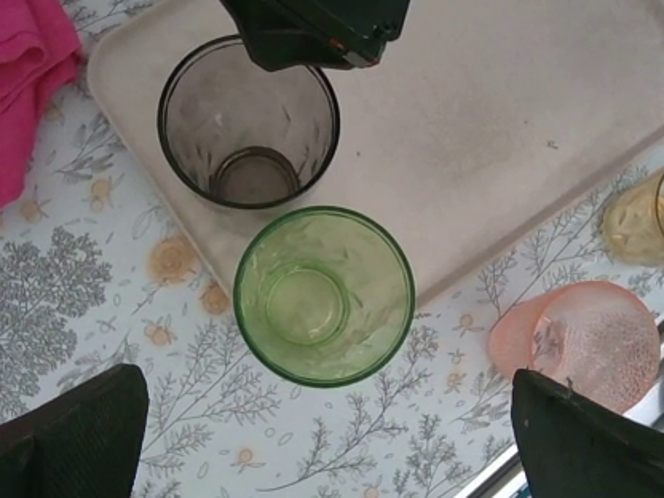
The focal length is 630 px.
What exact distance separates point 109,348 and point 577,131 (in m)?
0.362

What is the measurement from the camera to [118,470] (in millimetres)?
126

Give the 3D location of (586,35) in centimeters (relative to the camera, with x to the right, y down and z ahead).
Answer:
(18.6, -15.5, 47.2)

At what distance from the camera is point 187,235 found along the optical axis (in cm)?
40.8

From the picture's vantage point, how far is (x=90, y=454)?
110mm

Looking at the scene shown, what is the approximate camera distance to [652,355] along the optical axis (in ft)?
1.146

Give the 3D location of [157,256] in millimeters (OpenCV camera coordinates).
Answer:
(-117, 5, 418)

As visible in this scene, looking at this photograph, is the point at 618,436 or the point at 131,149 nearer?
the point at 618,436

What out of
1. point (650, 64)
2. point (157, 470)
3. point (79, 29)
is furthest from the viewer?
point (650, 64)

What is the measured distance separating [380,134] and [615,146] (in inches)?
6.83

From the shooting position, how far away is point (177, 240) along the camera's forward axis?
421 mm

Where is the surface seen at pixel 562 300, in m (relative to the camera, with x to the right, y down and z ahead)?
(0.127, 0.029, 0.346)

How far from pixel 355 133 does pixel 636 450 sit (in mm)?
369

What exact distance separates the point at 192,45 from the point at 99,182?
0.371 ft

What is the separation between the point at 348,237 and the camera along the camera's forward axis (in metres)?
0.322

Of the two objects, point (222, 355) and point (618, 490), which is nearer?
point (618, 490)

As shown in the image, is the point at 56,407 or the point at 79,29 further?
the point at 79,29

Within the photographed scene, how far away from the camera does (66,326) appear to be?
405 millimetres

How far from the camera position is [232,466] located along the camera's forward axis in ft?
1.330

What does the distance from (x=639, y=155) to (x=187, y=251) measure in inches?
13.06

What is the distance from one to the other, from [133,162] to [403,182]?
18.5 centimetres

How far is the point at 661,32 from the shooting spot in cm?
47.9

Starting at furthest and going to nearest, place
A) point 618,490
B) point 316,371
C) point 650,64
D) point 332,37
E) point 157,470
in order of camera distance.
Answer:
point 650,64 → point 157,470 → point 316,371 → point 332,37 → point 618,490
